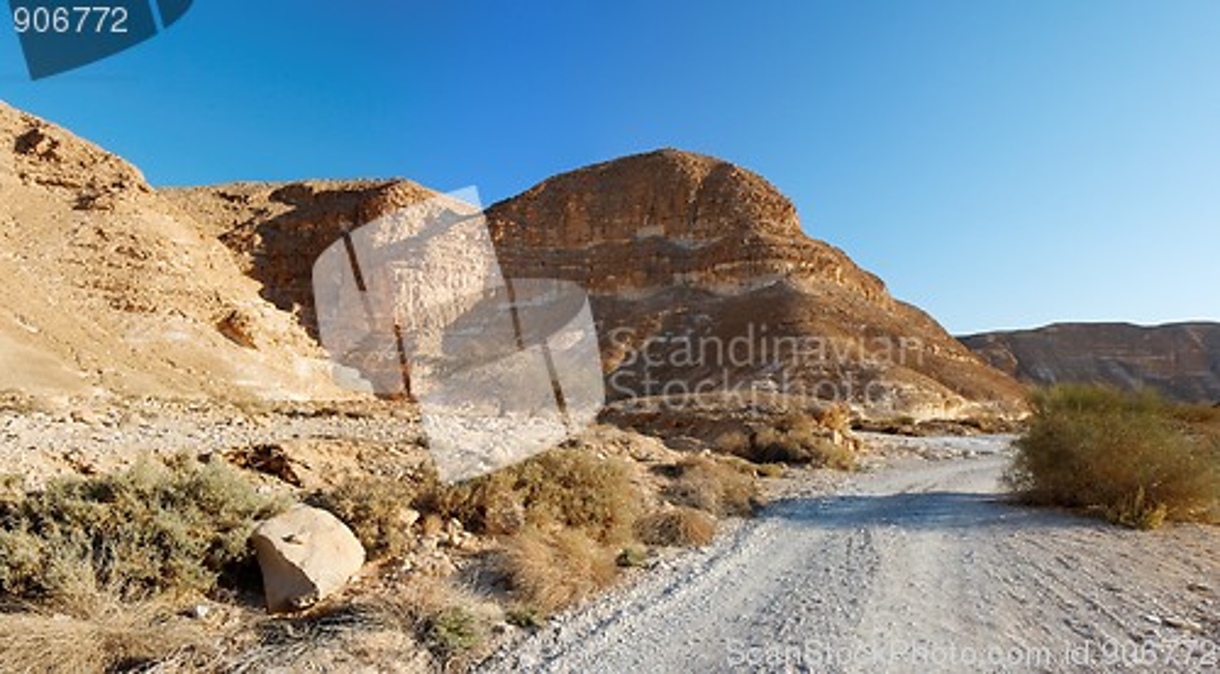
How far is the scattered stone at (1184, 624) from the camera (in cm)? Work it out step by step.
Endpoints: (1162, 619), (1201, 627)
Physical size ≈ 26.3 cm
Size in pixels = √((1201 − 1162)² + (627 − 619)²) = 40 px
Focal length ≈ 650 px
Distance = focal length × physical size ÷ size in pixels = 650 × 26.3 ÷ 40 = 427.4 cm
